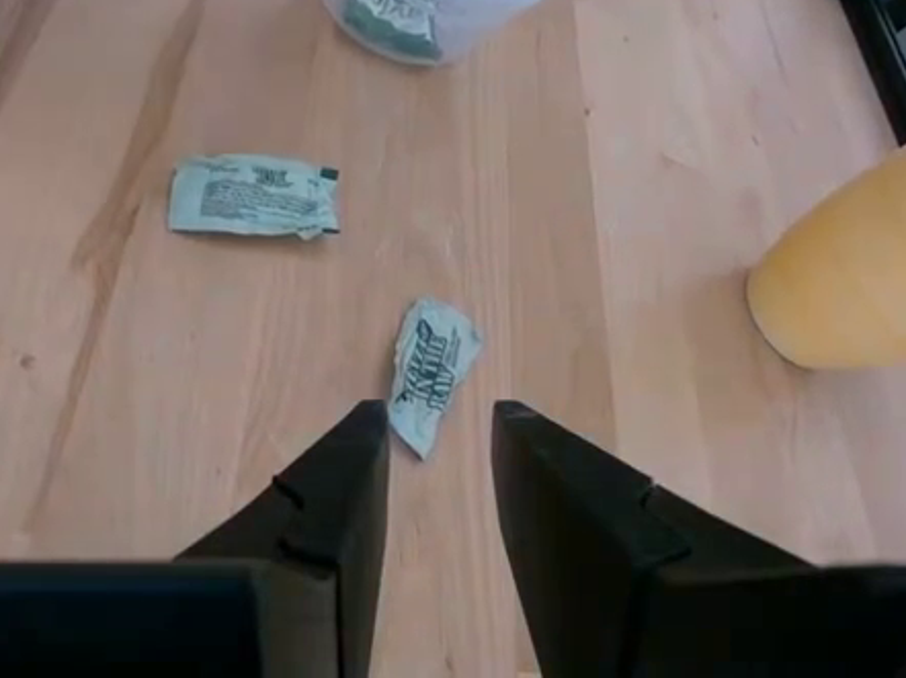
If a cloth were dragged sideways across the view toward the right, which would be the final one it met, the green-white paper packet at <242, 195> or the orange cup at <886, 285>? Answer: the orange cup
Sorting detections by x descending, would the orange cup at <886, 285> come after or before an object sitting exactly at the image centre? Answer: before
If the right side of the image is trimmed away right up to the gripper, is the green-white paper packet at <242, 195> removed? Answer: no
